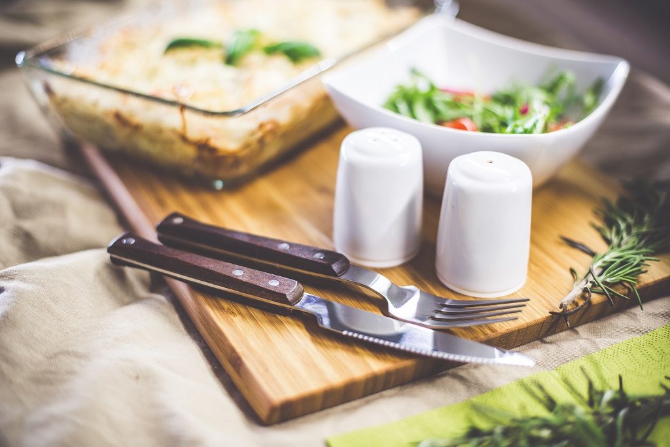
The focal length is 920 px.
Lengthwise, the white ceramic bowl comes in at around 19 centimetres.
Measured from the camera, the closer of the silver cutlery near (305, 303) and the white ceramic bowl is the silver cutlery.
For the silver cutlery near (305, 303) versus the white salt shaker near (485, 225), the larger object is the silver cutlery.
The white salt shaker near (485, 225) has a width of 4 centimetres.
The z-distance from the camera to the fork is 46 centimetres.
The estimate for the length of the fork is 19 centimetres.
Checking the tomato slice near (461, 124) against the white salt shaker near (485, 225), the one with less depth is the white salt shaker.
